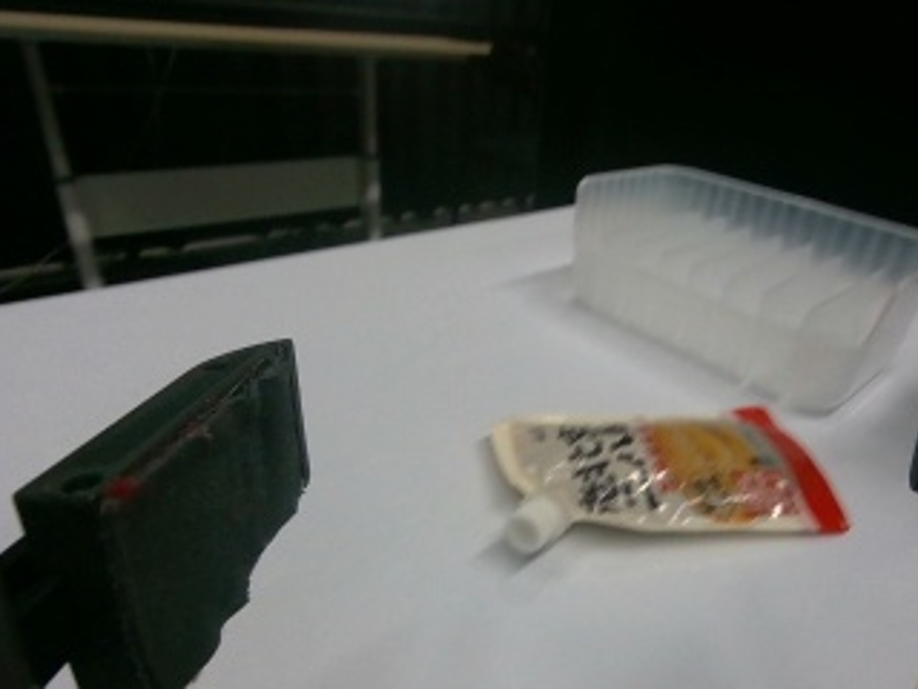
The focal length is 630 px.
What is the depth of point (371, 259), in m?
0.532
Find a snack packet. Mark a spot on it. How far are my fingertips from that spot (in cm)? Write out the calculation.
Where the fingertips would meet: pixel (604, 386), depth ≈ 11.4 cm
Snack packet: pixel (646, 475), depth ≈ 29.0 cm
Forward = object depth - fingertip depth = 29.0 - 11.4 = 17.6 cm
Right of the fingertips ≈ 3.5 cm
Down from the fingertips ≈ 5.3 cm
Total distance = sqrt(forward^2 + right^2 + down^2) = sqrt(17.6^2 + 3.5^2 + 5.3^2) = 18.7 cm
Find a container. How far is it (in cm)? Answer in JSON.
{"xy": [775, 282], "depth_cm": 40.2}
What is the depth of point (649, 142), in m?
1.492
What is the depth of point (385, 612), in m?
0.231
